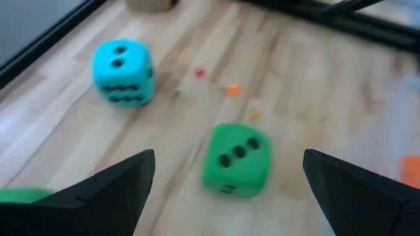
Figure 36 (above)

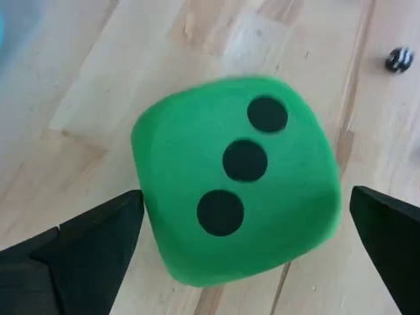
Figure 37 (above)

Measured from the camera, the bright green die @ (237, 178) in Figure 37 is 10.8 centimetres away.
